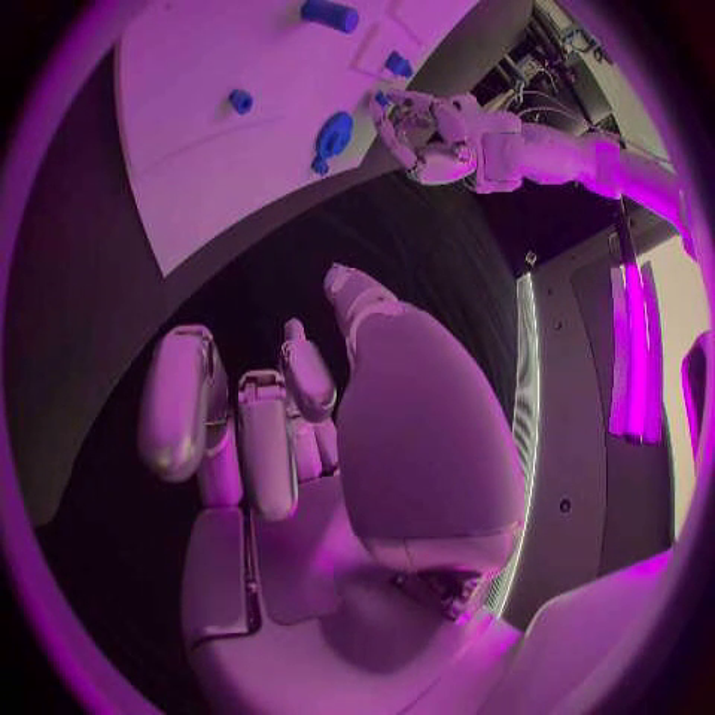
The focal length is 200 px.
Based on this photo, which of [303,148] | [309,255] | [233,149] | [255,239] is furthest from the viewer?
[309,255]

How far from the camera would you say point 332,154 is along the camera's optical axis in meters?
0.228

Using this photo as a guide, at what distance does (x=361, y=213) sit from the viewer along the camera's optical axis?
0.449m

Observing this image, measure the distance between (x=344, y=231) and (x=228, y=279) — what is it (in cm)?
26.4

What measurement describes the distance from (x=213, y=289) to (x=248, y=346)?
0.087 meters

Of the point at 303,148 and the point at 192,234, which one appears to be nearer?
the point at 192,234

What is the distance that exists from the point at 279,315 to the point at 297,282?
0.060 meters

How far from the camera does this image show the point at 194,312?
0.226m

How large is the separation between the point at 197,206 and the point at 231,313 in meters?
0.148

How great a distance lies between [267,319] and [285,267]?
0.081m

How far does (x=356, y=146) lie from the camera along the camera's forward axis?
28.0 cm

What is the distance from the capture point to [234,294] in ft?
0.876

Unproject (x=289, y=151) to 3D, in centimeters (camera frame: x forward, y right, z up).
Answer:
(18.4, -7.6, 19.4)

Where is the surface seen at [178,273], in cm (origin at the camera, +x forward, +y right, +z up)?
(18.4, -21.7, 8.1)

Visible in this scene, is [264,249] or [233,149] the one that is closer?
[233,149]

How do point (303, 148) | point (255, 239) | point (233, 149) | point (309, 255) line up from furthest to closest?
point (309, 255), point (255, 239), point (303, 148), point (233, 149)

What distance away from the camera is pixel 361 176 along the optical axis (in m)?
0.433

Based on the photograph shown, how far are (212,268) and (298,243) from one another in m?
0.160

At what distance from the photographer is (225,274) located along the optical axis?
0.254 meters

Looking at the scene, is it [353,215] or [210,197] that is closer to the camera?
[210,197]

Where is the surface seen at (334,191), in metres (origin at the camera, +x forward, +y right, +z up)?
(0.390, -0.042, 0.292)

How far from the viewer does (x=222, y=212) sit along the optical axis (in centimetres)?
17.1

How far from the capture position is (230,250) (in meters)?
0.250
